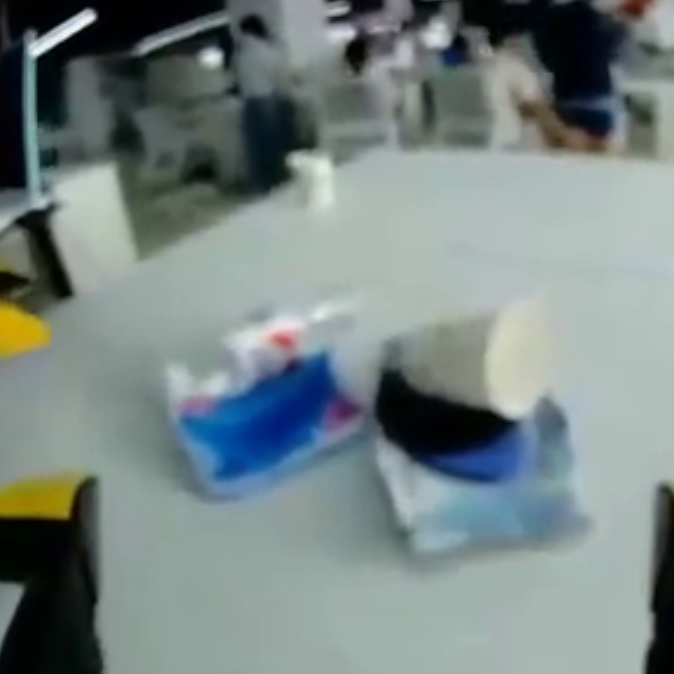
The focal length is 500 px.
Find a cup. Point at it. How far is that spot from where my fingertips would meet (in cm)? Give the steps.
Where the fingertips would meet: pixel (406, 471), depth ~ 12.8 cm
Cup: pixel (488, 362), depth ~ 27.0 cm
Ahead = object depth - fingertip depth = 27.0 - 12.8 = 14.2 cm
Right of the fingertips ~ 5.8 cm
Down from the fingertips ~ -0.3 cm
Straight-line distance = sqrt(ahead**2 + right**2 + down**2) = sqrt(14.2**2 + 5.8**2 + (-0.3)**2) = 15.3 cm
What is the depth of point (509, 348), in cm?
27.9
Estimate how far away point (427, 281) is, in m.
0.55
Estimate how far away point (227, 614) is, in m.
0.21
